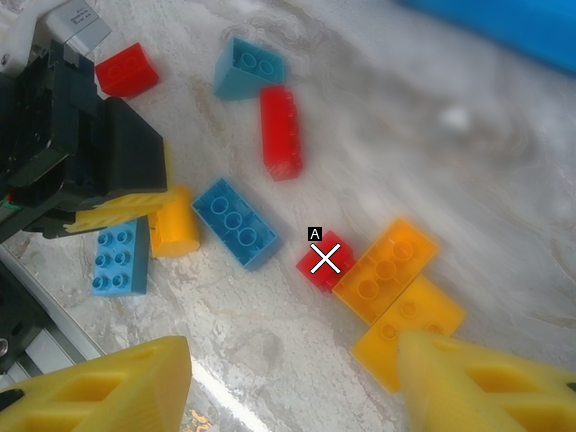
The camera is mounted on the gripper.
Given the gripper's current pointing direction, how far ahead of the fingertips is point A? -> approximately 11.2 centimetres
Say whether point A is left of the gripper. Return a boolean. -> false
